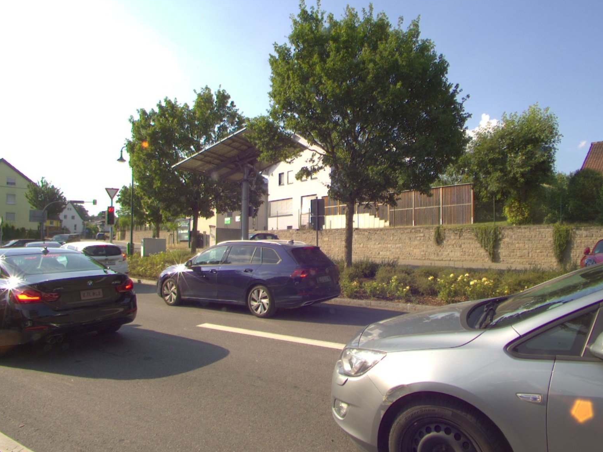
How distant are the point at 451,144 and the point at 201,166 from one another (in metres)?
9.49

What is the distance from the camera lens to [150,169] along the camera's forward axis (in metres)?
16.2

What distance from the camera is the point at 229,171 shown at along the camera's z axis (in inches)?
644

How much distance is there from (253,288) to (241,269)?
448 mm

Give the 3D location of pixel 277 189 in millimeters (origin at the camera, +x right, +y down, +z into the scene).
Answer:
(-2748, -3969, 43472)

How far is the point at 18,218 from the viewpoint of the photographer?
197 feet

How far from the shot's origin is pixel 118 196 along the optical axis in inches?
1194

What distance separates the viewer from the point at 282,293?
23.4 ft

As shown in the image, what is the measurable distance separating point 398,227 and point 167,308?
22.0m

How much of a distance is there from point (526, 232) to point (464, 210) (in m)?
5.07

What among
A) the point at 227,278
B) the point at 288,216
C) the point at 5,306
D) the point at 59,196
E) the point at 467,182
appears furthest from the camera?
the point at 59,196

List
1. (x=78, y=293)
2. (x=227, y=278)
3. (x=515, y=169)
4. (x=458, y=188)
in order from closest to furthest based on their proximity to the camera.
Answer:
(x=78, y=293), (x=227, y=278), (x=515, y=169), (x=458, y=188)

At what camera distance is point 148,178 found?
1733 cm

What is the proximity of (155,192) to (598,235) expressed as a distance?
20.0m

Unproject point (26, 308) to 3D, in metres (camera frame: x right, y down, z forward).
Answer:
(-3.25, 0.94, 4.51)

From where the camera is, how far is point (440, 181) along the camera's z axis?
35.2 feet

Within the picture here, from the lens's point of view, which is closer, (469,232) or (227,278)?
(227,278)

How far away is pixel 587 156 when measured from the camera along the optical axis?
119 feet

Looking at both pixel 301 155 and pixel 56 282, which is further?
pixel 301 155

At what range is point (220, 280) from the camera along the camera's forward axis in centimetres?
795

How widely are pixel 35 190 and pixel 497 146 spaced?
57385 millimetres

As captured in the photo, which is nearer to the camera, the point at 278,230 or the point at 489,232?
the point at 489,232

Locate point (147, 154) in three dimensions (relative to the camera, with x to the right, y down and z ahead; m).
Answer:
(-6.51, -2.92, 16.37)
